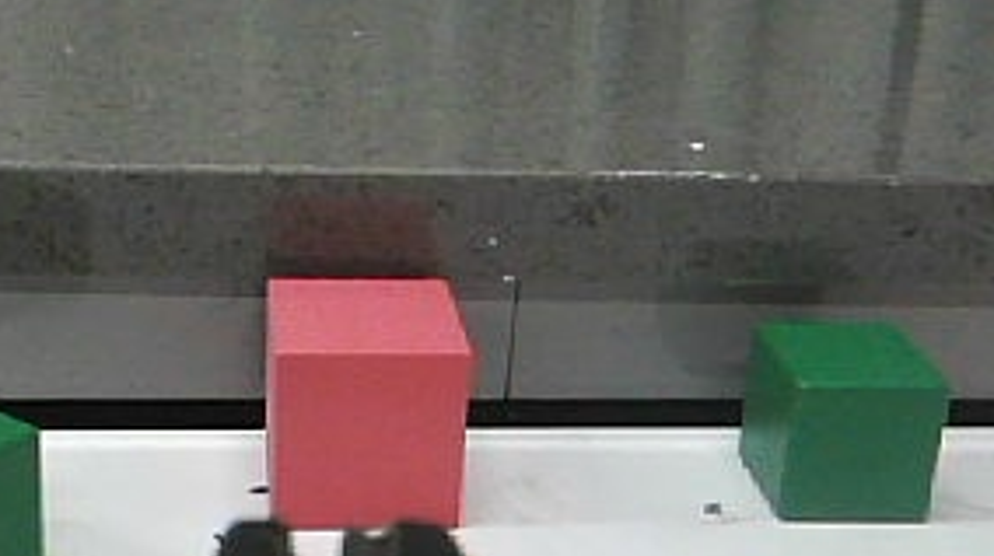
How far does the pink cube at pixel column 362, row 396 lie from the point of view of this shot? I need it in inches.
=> About 20 inches.
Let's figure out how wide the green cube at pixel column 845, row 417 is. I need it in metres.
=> About 0.06 metres.
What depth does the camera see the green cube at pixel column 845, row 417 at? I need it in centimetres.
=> About 54 centimetres.
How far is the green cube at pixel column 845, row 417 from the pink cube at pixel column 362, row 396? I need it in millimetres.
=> About 152 millimetres.
